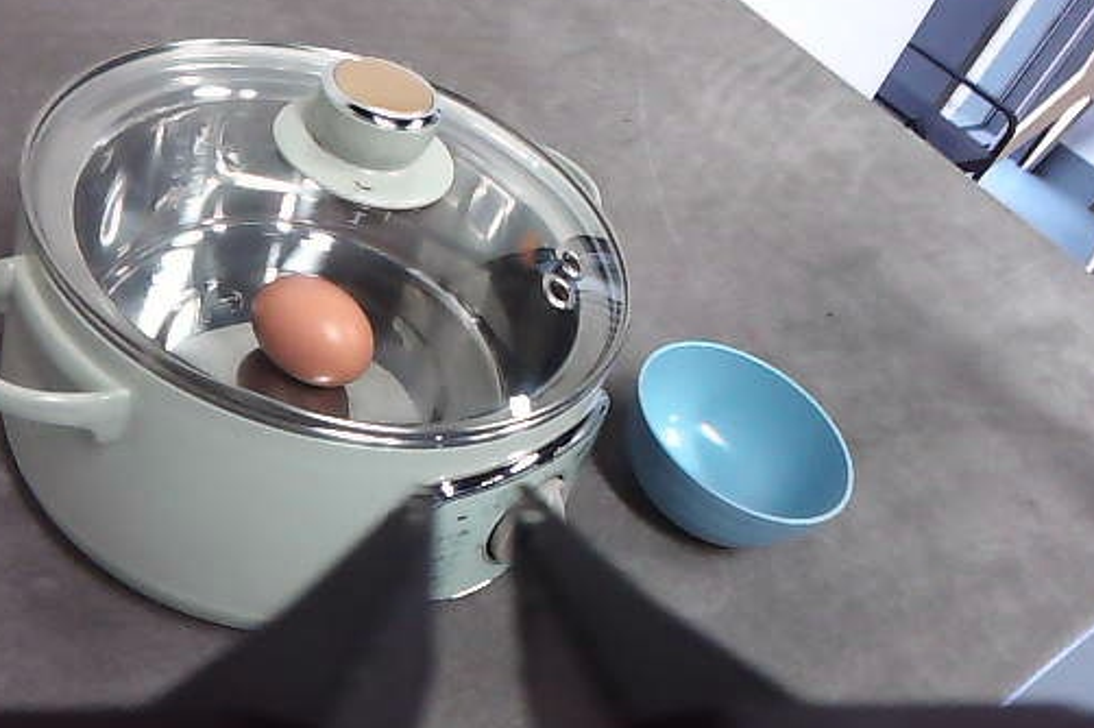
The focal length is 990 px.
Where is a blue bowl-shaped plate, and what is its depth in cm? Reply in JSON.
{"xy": [744, 445], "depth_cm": 54.2}
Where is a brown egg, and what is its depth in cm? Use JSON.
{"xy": [312, 332], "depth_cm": 41.2}
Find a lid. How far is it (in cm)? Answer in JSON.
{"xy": [480, 229], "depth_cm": 47.5}
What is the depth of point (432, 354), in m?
0.49
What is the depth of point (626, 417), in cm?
56.0
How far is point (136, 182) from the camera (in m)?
0.41
